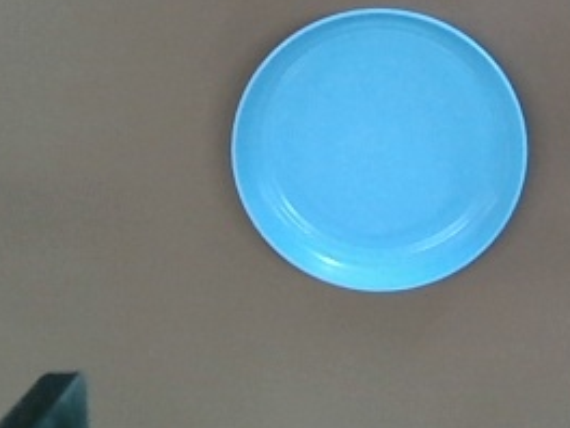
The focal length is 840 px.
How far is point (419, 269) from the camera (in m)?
0.592
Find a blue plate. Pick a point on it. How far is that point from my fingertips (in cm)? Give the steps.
Where the fingertips would meet: at (341, 398), depth ~ 16.4 cm
Blue plate: at (378, 132), depth ~ 57.9 cm
Ahead = object depth - fingertip depth = 57.9 - 16.4 = 41.5 cm
Right of the fingertips ~ -0.1 cm
Down from the fingertips ~ -3.3 cm
Total distance = sqrt(ahead**2 + right**2 + down**2) = sqrt(41.5**2 + (-0.1)**2 + (-3.3)**2) = 41.6 cm
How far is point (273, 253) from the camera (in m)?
0.605
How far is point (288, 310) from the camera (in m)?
0.615
